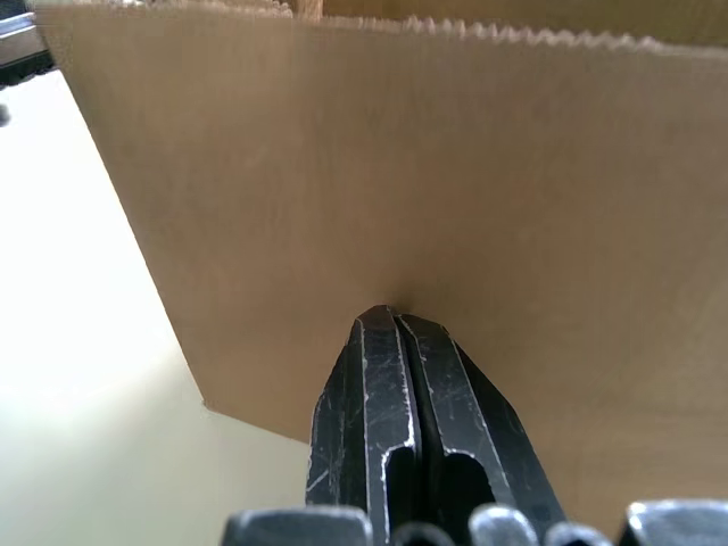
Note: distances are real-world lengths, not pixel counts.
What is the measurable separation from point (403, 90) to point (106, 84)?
0.06 metres

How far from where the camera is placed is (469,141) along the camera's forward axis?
6.9cm

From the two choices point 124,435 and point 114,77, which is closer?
point 114,77

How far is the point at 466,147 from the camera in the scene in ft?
0.23

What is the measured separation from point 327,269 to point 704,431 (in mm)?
84

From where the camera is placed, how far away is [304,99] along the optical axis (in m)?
0.07

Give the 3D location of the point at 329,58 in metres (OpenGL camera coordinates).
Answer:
(-0.004, 0.032, -0.068)

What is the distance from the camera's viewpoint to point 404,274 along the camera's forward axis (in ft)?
0.29

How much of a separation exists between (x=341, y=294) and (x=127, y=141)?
55 millimetres

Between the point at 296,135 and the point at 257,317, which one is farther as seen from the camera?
the point at 257,317

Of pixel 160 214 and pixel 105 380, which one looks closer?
pixel 160 214

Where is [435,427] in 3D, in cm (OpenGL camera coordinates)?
(1.0, -2.1, -6.0)

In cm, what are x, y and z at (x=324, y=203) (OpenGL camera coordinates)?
(-0.6, 1.3, -8.6)

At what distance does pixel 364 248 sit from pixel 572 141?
0.04m

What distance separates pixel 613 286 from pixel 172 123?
0.09 m

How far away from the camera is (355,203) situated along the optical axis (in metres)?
0.08

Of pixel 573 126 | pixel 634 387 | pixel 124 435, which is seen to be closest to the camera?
pixel 573 126

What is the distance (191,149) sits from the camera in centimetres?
8.8

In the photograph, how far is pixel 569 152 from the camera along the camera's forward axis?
0.214ft

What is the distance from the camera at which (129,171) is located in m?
0.10

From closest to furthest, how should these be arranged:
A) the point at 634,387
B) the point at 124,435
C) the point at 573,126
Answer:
1. the point at 573,126
2. the point at 634,387
3. the point at 124,435

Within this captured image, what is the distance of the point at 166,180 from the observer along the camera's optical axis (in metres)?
0.10

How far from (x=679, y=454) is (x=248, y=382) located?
108 millimetres
